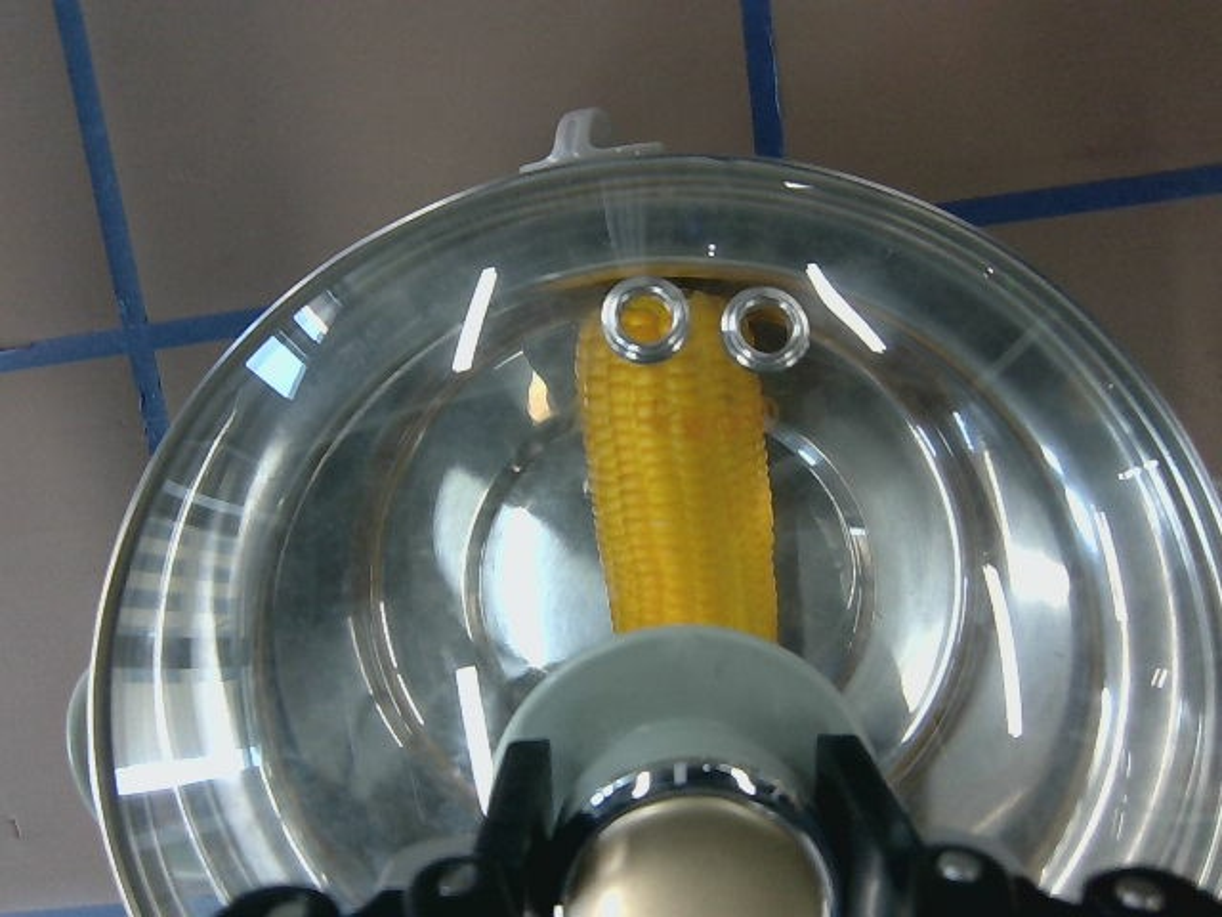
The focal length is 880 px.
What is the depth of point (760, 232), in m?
0.195
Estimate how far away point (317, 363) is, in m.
0.192
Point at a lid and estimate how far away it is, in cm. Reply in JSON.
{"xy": [358, 564], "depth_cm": 25.0}
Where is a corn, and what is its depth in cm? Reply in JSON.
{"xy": [673, 430], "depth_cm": 22.9}
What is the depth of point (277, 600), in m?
0.221
